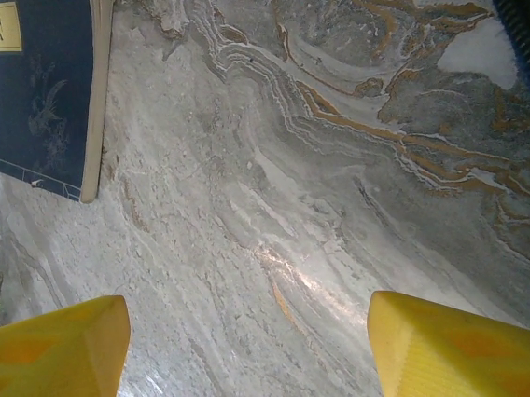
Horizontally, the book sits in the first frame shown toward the left.
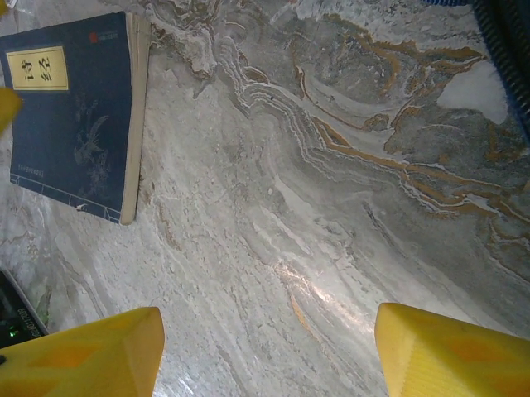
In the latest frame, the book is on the left.
